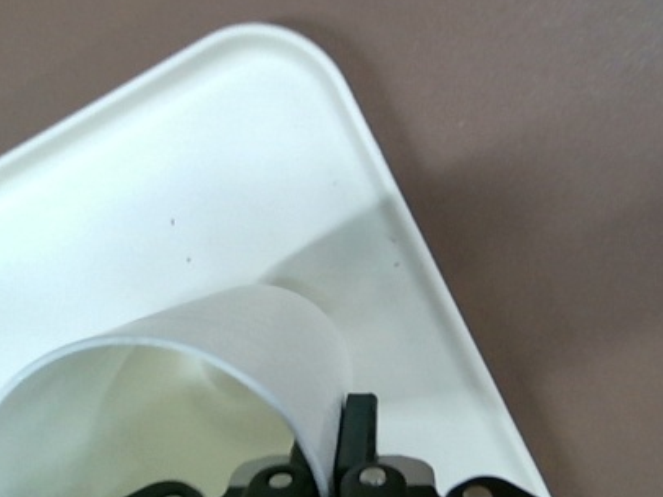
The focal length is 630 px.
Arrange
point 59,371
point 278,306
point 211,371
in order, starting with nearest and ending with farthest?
point 59,371 < point 278,306 < point 211,371

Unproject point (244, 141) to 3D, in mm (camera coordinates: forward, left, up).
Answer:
(216, 29, 37)

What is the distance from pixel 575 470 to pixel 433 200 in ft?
0.340

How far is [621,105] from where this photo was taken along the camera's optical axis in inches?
7.40

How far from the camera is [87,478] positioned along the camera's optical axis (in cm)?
16.3

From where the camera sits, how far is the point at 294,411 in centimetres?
12.8

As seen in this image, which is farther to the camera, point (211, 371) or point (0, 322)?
point (0, 322)

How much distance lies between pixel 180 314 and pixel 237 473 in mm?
51

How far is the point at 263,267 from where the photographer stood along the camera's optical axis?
8.80 inches

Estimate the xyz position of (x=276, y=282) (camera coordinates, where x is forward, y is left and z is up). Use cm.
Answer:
(22.3, 1.9, -1.1)

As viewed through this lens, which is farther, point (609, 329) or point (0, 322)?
point (0, 322)

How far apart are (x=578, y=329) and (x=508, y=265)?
0.102 ft

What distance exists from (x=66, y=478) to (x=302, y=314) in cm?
7.3

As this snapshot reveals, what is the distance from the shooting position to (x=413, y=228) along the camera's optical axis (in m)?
0.203

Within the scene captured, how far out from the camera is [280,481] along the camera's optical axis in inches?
4.77

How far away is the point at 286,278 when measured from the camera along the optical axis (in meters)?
0.222

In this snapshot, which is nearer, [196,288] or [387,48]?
[387,48]

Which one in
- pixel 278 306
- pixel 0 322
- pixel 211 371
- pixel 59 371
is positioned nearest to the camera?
pixel 59 371

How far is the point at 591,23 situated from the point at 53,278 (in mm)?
210

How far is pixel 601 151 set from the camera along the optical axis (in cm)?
19.2

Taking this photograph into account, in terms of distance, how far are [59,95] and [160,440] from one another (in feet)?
0.418

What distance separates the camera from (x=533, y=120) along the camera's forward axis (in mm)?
195

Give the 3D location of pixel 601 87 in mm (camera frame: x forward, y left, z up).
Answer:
(188, -85, 50)
